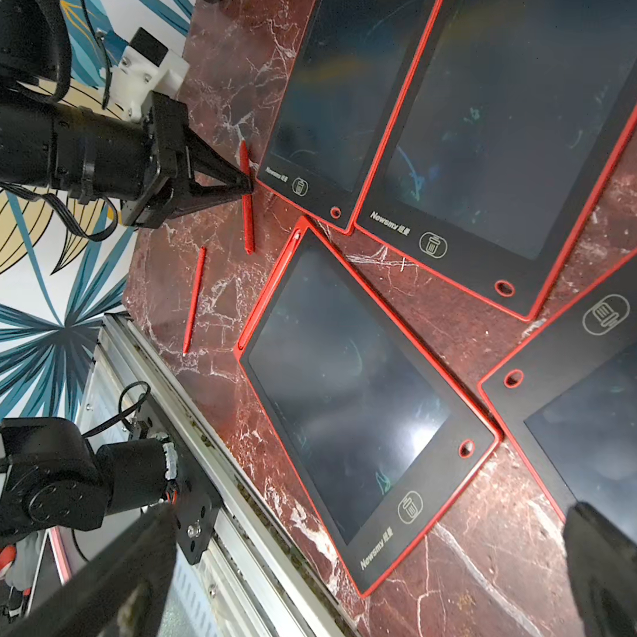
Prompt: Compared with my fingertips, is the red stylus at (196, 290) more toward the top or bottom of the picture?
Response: Top.

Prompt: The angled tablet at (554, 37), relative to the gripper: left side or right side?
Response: right

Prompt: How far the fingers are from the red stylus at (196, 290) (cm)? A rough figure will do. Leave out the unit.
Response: 40

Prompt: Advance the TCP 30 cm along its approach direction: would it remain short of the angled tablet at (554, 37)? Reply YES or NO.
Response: NO.

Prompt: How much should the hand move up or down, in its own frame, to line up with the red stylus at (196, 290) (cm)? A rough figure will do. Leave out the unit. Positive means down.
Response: 10

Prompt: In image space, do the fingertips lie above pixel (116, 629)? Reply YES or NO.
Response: YES.

